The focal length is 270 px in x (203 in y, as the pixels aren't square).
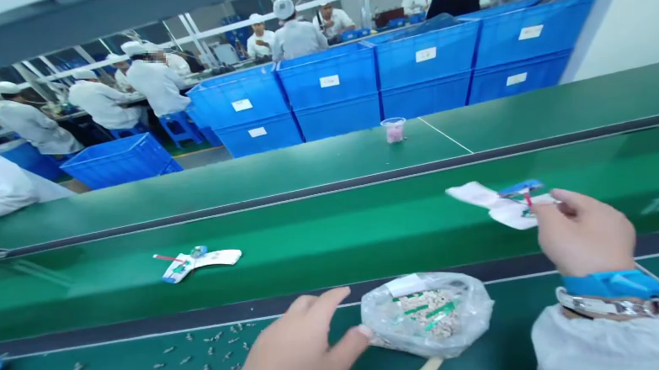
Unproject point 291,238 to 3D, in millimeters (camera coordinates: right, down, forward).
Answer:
(-79, 145, 526)

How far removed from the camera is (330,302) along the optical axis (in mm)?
228

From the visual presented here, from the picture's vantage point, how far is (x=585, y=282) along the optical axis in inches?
8.38

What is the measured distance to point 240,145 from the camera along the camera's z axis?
1.82 m

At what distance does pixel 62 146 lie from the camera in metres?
3.78

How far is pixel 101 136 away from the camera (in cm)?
588.5

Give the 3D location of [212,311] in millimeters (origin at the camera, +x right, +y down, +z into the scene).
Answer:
(-198, 282, 405)

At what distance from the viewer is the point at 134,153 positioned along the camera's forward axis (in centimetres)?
187.2

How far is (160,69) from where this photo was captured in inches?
119.91

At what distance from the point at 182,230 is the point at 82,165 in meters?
1.77

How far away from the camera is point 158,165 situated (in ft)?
6.89

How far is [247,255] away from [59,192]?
1.34 m

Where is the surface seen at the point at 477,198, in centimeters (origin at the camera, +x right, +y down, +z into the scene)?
(22.4, 3.0, 41.6)

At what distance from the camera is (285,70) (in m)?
1.56
